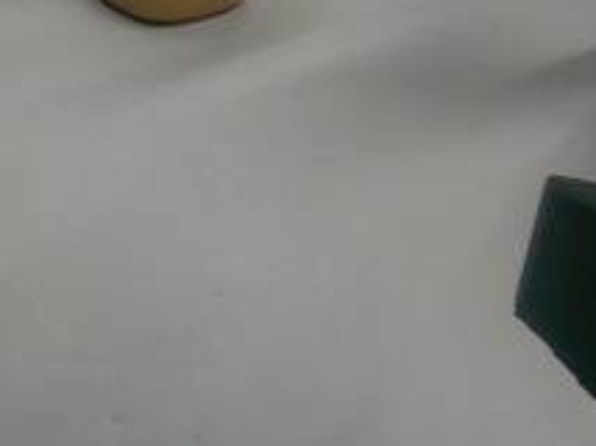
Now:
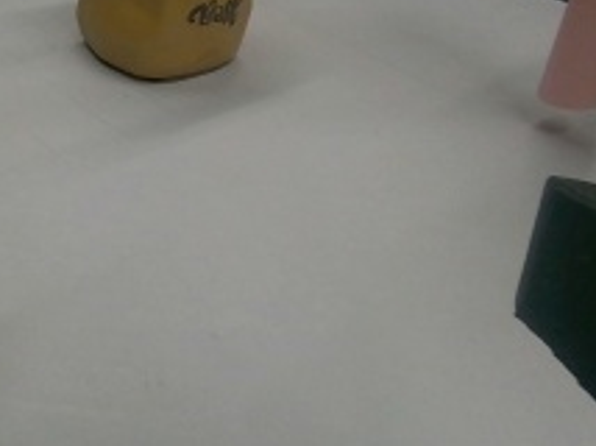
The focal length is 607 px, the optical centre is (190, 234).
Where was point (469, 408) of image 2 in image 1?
[471, 371]
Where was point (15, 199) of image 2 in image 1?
[13, 146]
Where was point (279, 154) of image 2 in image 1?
[287, 105]
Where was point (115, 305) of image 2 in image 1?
[116, 259]
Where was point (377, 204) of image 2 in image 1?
[386, 160]
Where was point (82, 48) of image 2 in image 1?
out of view
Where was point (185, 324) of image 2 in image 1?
[187, 280]
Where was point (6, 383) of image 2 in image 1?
[5, 337]
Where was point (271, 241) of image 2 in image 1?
[277, 196]
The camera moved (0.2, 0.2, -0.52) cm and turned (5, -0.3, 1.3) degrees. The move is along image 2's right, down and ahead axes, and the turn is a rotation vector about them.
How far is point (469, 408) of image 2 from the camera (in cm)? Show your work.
Match in image 1: (471, 371)
Lens distortion: small
Corrected for the turn = (471, 371) rotated by (-5, 0.3, -1.3) degrees = (485, 422)
Shift in x = 485 - 469 = 16 px
Pixels from centre = 485 - 190 = 295 px
Depth = (focal length · move right - pixels from centre · move ahead) / shift = (607 · 0.2 - 295 · (-0.52)) / 16 = (121.4 - (-153.4)) / 16 = 274.8 / 16 = 17.2 cm
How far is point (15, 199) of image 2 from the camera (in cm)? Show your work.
Match in image 1: (13, 146)
Lens distortion: small
Corrected for the turn = (13, 146) rotated by (-5, 0.3, -1.3) degrees = (17, 204)
Shift in y = 204 - 199 = 5 px, too small to triangulate
Depth ≈ 20.6 cm
